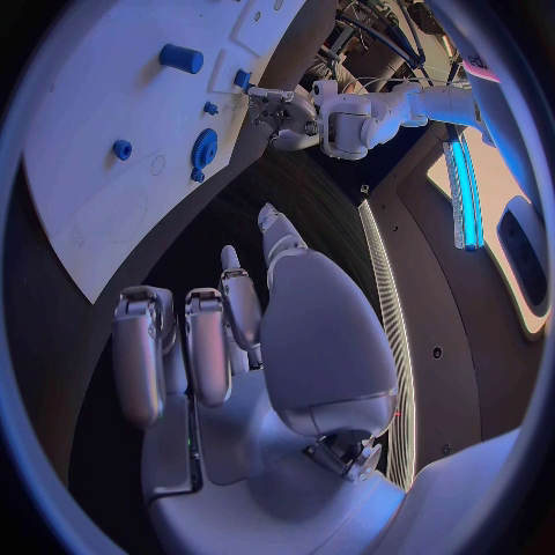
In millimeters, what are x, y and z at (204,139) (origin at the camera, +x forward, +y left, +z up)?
(194, 108, 173)

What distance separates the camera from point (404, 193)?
1623 mm

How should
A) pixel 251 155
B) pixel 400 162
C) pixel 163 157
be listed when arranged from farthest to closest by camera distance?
pixel 400 162 > pixel 251 155 > pixel 163 157

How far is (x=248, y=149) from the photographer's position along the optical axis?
18.27 inches

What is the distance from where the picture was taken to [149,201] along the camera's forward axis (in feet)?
0.544

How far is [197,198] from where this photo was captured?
0.327m

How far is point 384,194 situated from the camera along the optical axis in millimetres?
1950

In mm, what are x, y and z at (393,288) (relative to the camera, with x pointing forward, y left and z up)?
(1303, -1225, -90)

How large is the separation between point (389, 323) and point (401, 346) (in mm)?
228

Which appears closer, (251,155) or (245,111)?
(245,111)

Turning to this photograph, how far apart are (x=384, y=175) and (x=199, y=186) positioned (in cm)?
298.4

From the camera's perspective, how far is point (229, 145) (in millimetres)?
312

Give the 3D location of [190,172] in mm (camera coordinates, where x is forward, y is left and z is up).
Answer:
(230, 147, 148)

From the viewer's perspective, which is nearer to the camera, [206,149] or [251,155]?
[206,149]

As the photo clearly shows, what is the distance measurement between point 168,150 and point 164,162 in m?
0.013

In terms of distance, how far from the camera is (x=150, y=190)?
15.7cm

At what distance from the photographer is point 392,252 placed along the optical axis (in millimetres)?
1484

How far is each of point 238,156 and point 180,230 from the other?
0.257 metres

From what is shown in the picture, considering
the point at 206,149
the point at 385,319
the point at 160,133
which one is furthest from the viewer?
the point at 385,319

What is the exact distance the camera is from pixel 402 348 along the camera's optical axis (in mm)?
977

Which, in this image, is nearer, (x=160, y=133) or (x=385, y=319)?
(x=160, y=133)

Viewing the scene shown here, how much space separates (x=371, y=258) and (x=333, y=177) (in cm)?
121.1

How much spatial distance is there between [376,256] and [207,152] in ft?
6.547
